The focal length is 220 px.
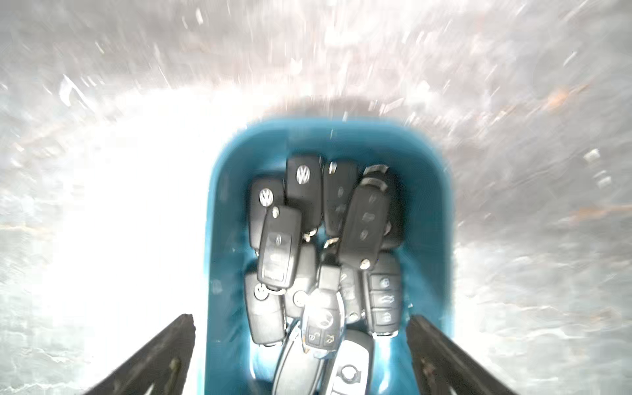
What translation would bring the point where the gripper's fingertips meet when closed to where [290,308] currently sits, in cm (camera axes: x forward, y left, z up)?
(10.3, 1.3, -4.2)

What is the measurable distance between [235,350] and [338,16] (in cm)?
31.2

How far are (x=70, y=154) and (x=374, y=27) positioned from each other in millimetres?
339

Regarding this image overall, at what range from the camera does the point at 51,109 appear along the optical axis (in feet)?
0.782

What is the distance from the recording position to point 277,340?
0.655 feet

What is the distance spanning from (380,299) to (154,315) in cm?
22.0

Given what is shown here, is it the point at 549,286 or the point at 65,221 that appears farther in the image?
the point at 65,221

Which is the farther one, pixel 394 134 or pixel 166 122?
pixel 166 122

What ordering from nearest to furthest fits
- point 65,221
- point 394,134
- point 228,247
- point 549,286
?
point 394,134
point 228,247
point 549,286
point 65,221

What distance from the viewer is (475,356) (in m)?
0.203

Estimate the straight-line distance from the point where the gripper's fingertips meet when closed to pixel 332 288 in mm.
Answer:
105

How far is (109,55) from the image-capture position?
23.6cm

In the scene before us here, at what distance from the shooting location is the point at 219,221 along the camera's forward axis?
0.538 feet

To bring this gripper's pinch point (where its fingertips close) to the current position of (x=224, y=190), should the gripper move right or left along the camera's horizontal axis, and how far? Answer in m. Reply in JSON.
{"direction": "left", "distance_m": 0.061}

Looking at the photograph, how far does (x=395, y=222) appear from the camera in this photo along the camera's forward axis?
7.65 inches

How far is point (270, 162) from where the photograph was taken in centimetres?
20.7

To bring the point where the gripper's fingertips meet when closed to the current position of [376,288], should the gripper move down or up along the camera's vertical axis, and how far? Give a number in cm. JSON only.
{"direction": "down", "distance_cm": 2.2}

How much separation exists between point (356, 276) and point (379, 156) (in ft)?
0.326

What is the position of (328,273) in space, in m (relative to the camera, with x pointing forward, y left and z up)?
(0.195, -0.021, -0.062)

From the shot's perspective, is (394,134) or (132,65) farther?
(132,65)

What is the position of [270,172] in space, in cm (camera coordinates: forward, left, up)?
(21.2, 3.3, 2.2)

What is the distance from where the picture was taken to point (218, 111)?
22.7 centimetres

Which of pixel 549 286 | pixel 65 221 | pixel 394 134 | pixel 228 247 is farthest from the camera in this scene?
pixel 65 221

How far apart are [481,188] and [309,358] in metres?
0.217

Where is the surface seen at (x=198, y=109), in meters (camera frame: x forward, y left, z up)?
(0.228, 0.108, 0.085)

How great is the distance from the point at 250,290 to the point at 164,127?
0.178 m

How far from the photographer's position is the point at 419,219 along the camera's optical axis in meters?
0.176
